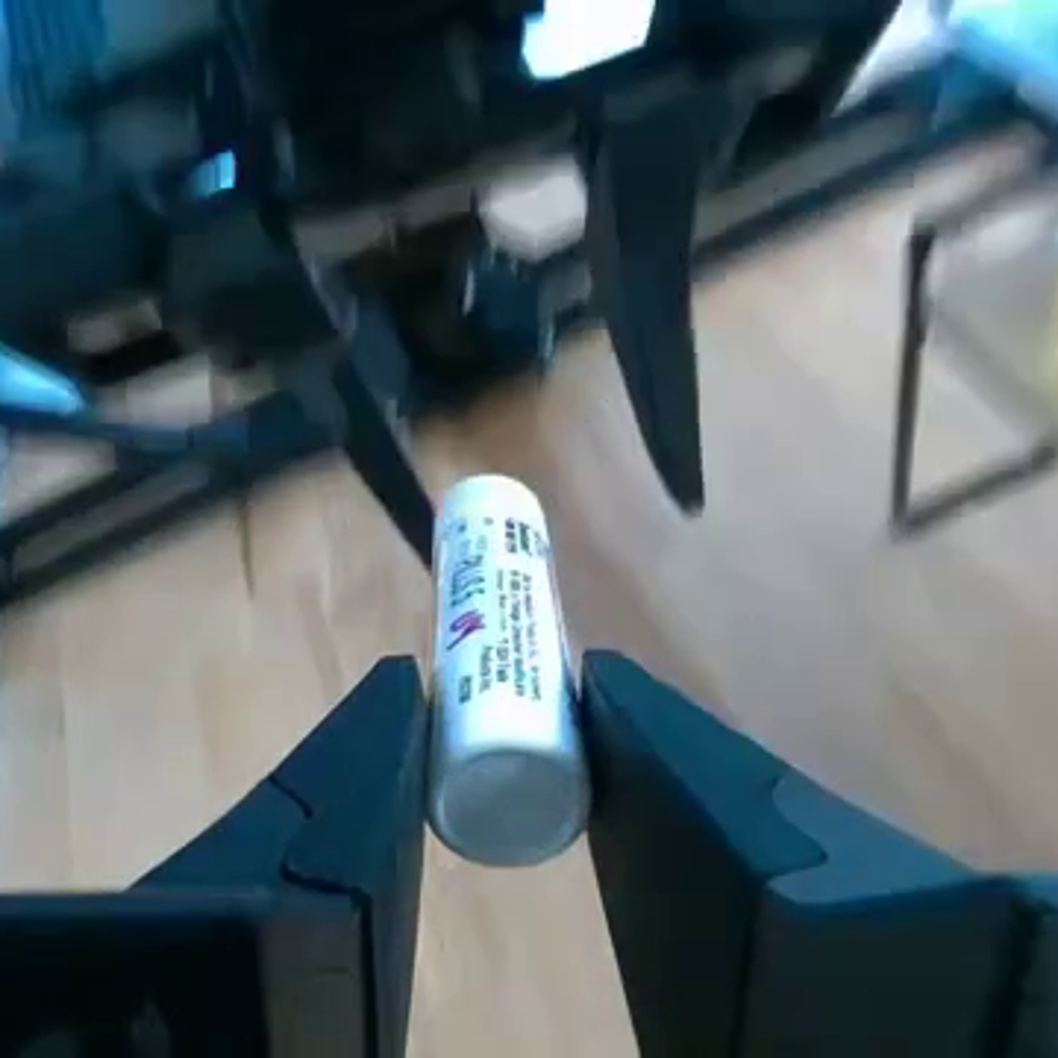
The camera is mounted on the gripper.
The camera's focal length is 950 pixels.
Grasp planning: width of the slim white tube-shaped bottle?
I'd put it at 16 millimeters.

